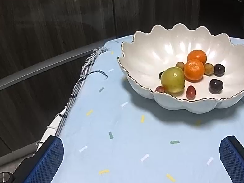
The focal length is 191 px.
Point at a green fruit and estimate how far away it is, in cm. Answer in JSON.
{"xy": [172, 79], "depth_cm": 33.8}
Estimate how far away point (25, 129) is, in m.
0.654
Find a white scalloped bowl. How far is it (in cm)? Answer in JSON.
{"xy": [231, 57], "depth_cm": 41.0}
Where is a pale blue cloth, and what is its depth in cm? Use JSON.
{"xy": [159, 170], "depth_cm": 24.9}
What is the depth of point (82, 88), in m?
0.382
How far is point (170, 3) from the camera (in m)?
0.743
